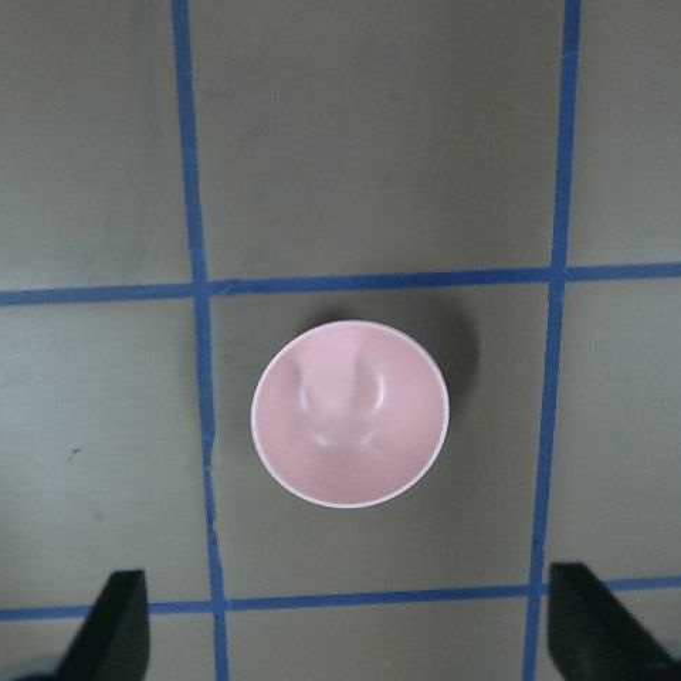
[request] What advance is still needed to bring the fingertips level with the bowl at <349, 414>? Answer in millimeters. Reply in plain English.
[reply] The axial distance from the jaws to the bowl at <349, 414> is 292 millimeters.
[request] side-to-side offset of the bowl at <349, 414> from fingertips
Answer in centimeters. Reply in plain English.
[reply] The sideways correction needed to align the end effector with the bowl at <349, 414> is 2 centimeters to the right.
